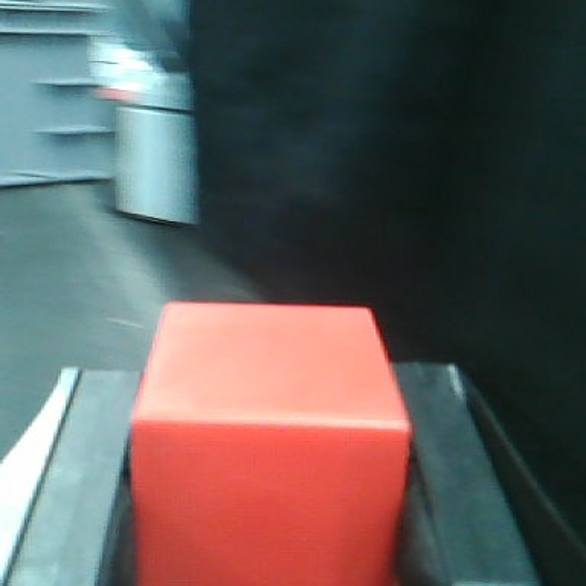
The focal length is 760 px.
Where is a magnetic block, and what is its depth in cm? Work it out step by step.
Pixel: (272, 420)
Edge pixels: (132, 453), (406, 453)
Apparent size = 406 - 132 = 274 px
Actual size ≈ 3.1 cm
Distance from the camera = focal length · actual size / apparent size = 760 · 3.1 / 274 = 8.6 cm
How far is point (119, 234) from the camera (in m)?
0.867
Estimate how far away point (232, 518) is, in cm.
8.7
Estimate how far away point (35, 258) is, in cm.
80.6
